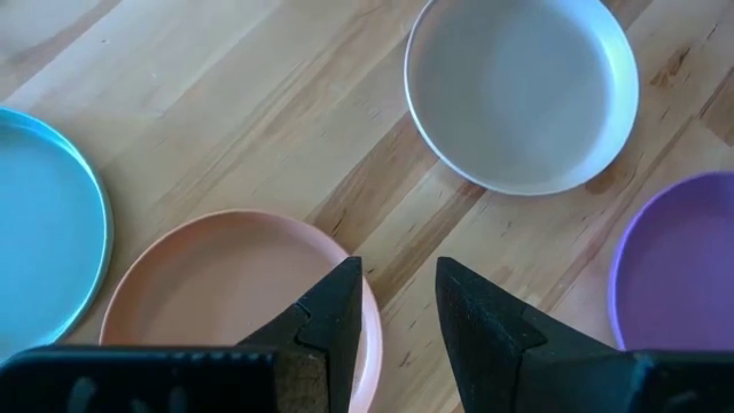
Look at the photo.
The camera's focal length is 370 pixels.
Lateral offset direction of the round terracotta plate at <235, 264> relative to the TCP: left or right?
Left
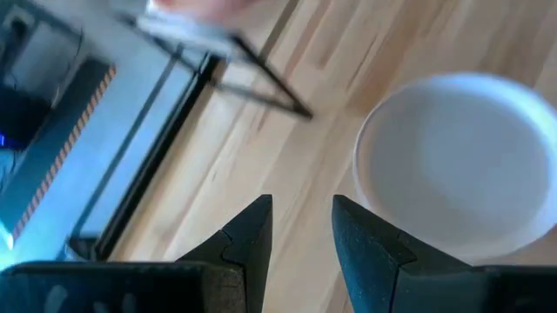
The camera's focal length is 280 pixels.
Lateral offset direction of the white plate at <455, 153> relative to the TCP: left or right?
Right
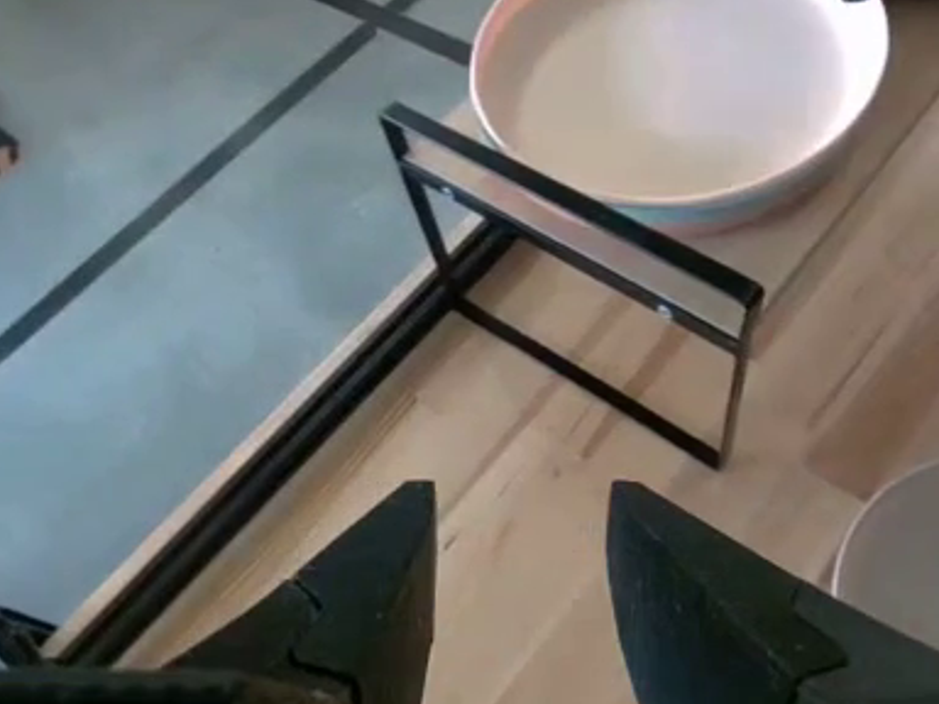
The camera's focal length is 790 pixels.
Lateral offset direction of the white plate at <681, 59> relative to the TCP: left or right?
Right
